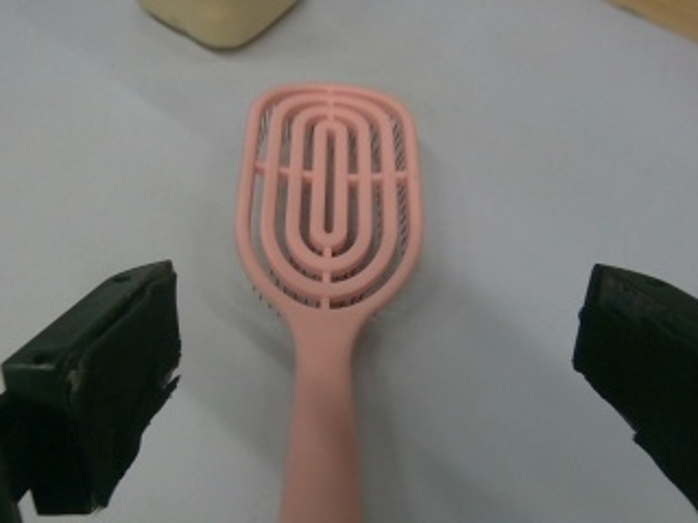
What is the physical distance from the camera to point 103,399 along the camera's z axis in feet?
0.217

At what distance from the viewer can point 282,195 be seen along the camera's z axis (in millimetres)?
202

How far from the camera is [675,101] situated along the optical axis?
0.273 meters

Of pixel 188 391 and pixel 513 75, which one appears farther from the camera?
pixel 513 75

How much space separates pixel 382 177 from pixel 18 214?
166 millimetres

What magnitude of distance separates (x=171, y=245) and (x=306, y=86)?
9.5cm

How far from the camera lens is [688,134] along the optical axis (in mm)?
263

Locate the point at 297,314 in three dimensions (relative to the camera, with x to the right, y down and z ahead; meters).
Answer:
(-0.019, 0.020, 0.175)

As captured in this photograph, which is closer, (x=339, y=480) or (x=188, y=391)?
(x=339, y=480)

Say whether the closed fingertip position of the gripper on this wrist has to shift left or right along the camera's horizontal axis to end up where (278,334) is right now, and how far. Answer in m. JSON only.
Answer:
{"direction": "left", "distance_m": 0.033}

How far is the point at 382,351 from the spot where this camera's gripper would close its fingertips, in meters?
0.090

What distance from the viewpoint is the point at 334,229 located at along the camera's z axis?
0.184m

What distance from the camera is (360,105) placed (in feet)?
0.698

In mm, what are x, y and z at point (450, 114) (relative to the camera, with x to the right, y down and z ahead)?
(54, -79, 255)

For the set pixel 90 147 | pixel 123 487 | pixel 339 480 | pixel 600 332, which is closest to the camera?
pixel 600 332

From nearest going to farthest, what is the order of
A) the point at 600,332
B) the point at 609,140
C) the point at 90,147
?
the point at 600,332
the point at 90,147
the point at 609,140

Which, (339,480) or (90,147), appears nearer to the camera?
(339,480)

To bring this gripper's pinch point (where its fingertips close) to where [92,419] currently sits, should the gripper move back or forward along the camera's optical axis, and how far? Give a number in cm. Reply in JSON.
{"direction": "back", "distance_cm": 4.9}

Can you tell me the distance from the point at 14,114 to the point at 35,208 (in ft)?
0.200

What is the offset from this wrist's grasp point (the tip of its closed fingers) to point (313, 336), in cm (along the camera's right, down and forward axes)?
(-1.7, 2.1, 6.0)

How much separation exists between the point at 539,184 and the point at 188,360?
0.185 m

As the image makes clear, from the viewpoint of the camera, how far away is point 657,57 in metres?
0.288

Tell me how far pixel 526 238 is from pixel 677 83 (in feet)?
0.490

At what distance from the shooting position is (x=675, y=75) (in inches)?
11.10

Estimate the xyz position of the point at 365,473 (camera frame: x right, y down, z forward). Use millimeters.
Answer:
(6, 80, 177)

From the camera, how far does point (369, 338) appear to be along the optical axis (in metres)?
0.199

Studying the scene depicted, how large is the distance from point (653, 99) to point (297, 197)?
0.720ft
